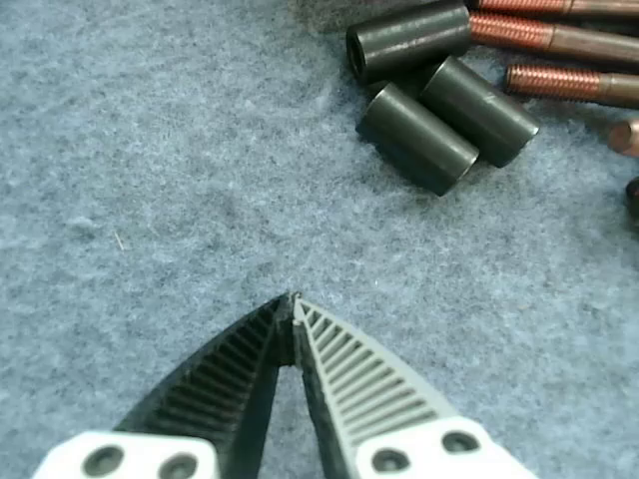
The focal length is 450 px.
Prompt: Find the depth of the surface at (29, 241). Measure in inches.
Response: The depth is 5.4 inches.

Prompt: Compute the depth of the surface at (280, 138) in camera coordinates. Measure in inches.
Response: Its depth is about 5.6 inches.

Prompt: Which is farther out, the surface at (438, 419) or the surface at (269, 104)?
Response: The surface at (269, 104).

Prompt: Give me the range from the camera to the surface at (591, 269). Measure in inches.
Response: Estimated at 5.6 inches.

